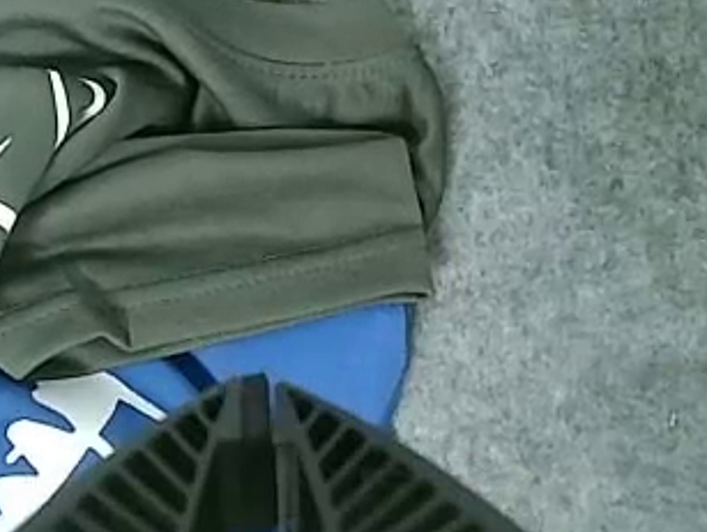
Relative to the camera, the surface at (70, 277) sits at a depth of 256 mm.
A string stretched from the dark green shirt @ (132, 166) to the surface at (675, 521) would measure 171 mm.
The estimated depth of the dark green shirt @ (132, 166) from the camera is 262 mm.
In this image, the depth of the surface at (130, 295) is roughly 258 mm.
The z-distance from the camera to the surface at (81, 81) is 264 mm.
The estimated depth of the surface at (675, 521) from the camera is 282 mm.
